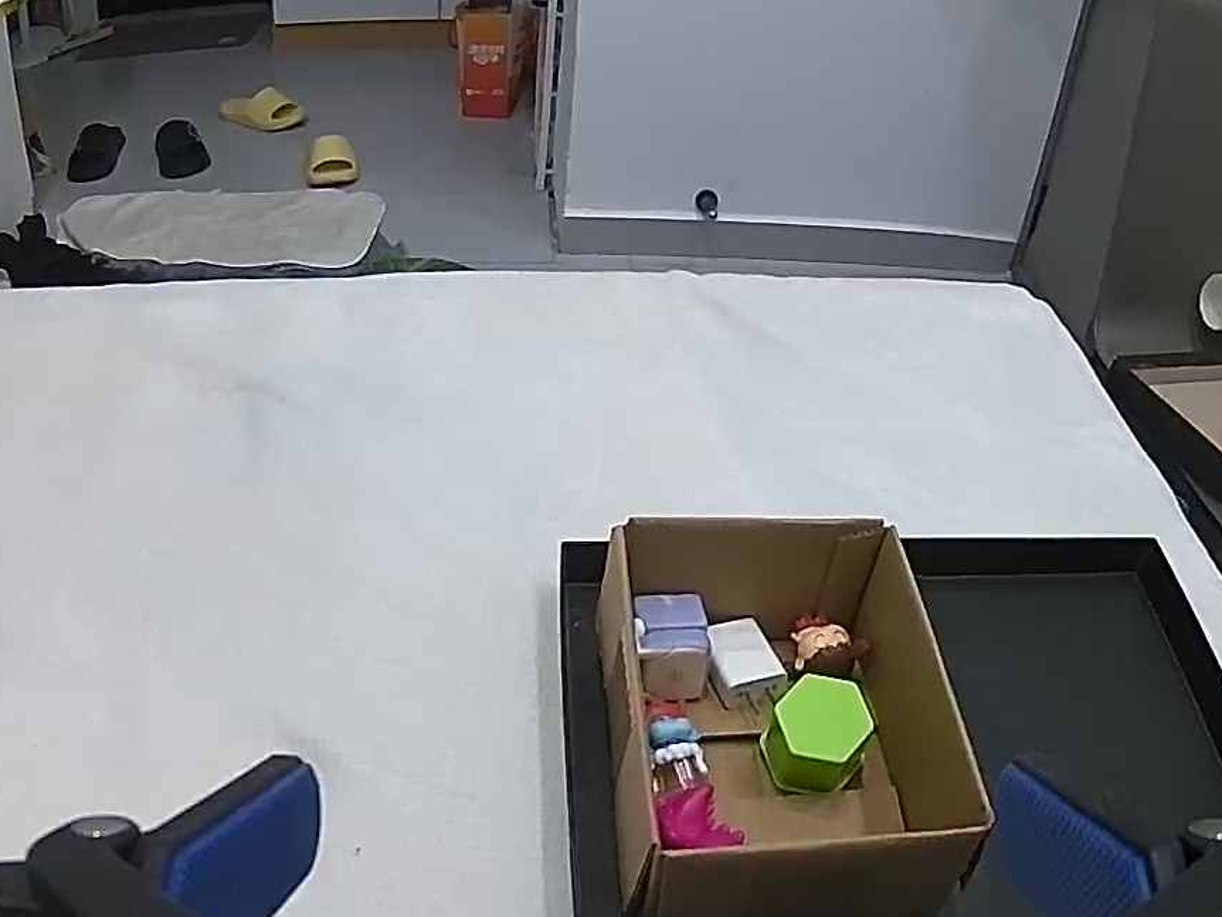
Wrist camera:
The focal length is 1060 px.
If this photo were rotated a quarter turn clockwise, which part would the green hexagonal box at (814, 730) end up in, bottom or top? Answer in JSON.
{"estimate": "bottom"}

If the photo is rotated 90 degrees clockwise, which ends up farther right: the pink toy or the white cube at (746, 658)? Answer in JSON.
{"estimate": "the white cube"}

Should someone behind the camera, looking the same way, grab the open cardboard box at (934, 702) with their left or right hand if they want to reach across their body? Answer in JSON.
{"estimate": "left"}

